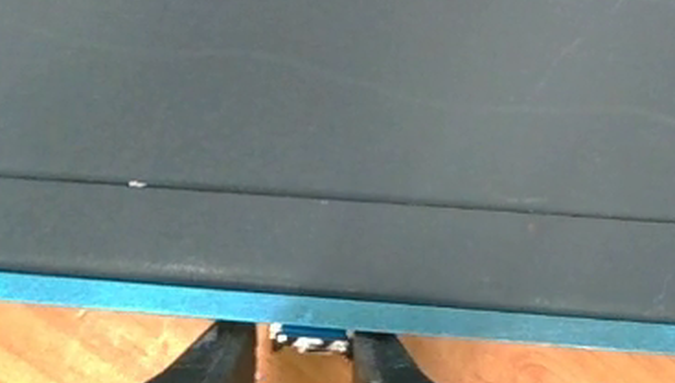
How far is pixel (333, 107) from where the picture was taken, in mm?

129 mm

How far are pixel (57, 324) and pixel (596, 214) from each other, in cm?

11.2 cm

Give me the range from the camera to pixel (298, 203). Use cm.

12.7 cm

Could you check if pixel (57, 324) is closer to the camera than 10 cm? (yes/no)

no

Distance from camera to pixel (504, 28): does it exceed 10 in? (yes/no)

no

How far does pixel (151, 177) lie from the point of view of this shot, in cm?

12.9 cm

